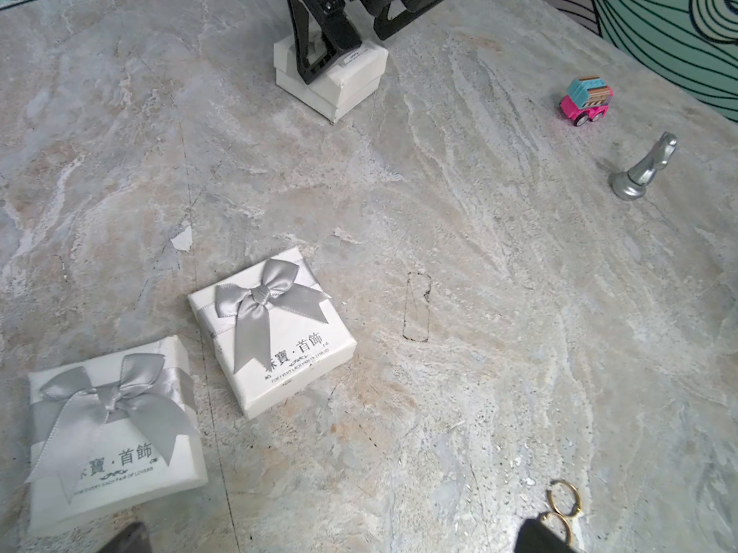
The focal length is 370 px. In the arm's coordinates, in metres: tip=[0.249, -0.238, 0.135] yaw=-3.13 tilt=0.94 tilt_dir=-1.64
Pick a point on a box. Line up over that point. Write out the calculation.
Box: pixel (312, 346)
Spot straight below the gripper: (310, 524)
Error right in the picture ~ -0.002 m
Error up in the picture ~ 0.086 m
Picture right, in the arm's axes = (cos(yaw), sin(yaw)) = (cos(-3.13), sin(-3.13)) = (-1.000, -0.012)
Picture up, in the arm's axes = (-sin(yaw), cos(yaw)) = (0.012, -1.000)
Move = error right * picture right + error up * picture up = -0.002 * (-1.000, -0.012) + 0.086 * (0.012, -1.000) = (0.003, -0.086) m
Target = tip + move = (0.249, -0.238) + (0.003, -0.086) = (0.252, -0.324) m
Distance to move = sqrt(0.003**2 + (-0.086)**2) = 0.086 m
Lined up before moving (within 0.02 m)? 0.086 >= 0.02, so no
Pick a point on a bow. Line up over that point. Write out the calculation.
Bow: pixel (242, 303)
Spot straight below the gripper: (310, 524)
Error right in the picture ~ -0.044 m
Error up in the picture ~ 0.109 m
Picture right, in the arm's axes = (cos(yaw), sin(yaw)) = (cos(-3.13), sin(-3.13)) = (-1.000, -0.012)
Picture up, in the arm's axes = (-sin(yaw), cos(yaw)) = (0.012, -1.000)
Move = error right * picture right + error up * picture up = -0.044 * (-1.000, -0.012) + 0.109 * (0.012, -1.000) = (0.045, -0.108) m
Target = tip + move = (0.249, -0.238) + (0.045, -0.108) = (0.294, -0.346) m
Distance to move = sqrt(0.045**2 + (-0.108)**2) = 0.117 m
Lined up before moving (within 0.02 m)? 0.117 >= 0.02, so no
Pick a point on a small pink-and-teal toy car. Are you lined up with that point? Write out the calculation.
Small pink-and-teal toy car: pixel (585, 102)
Spot straight below the gripper: (310, 524)
Error right in the picture ~ 0.264 m
Error up in the picture ~ 0.348 m
Picture right, in the arm's axes = (cos(yaw), sin(yaw)) = (cos(-3.13), sin(-3.13)) = (-1.000, -0.012)
Picture up, in the arm's axes = (-sin(yaw), cos(yaw)) = (0.012, -1.000)
Move = error right * picture right + error up * picture up = 0.264 * (-1.000, -0.012) + 0.348 * (0.012, -1.000) = (-0.260, -0.351) m
Target = tip + move = (0.249, -0.238) + (-0.260, -0.351) = (-0.011, -0.589) m
Distance to move = sqrt((-0.260)**2 + (-0.351)**2) = 0.437 m
Lined up (within 0.02 m)? 0.437 >= 0.02, so no
